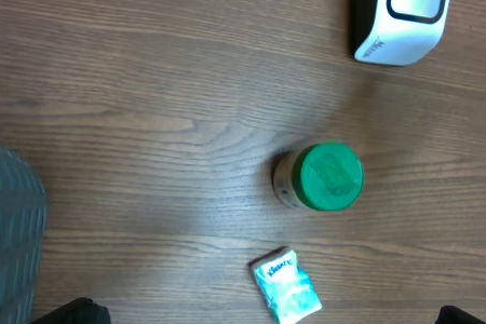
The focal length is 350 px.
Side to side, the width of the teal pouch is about 5.0 cm.
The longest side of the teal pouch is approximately 7.7 cm.
